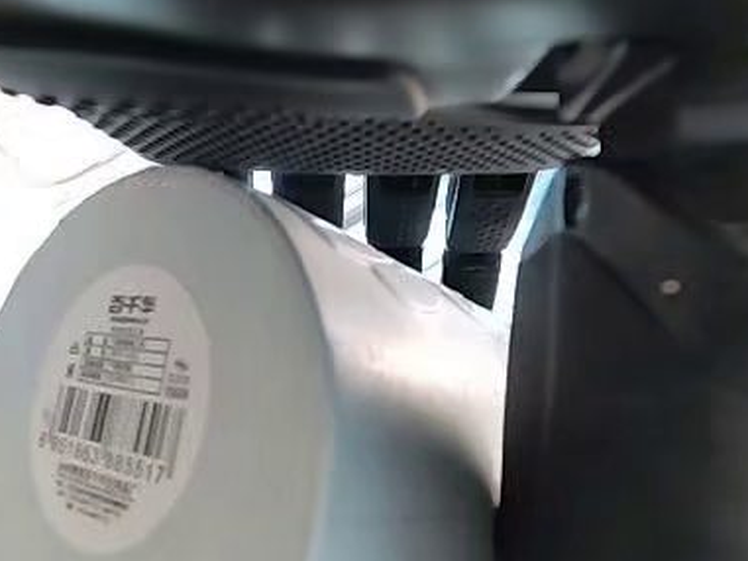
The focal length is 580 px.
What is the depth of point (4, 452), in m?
0.076
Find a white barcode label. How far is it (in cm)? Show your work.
Pixel: (122, 403)
Edge pixels: (95, 552), (147, 267)
Size in pixels = √((147 − 95)² + (552 − 267)²) = 290 px
True size ≈ 3.2 cm
Distance from the camera = focal length × true size ÷ size in pixels = 580 × 3.2 ÷ 290 = 6.4 cm
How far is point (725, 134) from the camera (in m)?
0.046
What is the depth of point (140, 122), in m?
0.068
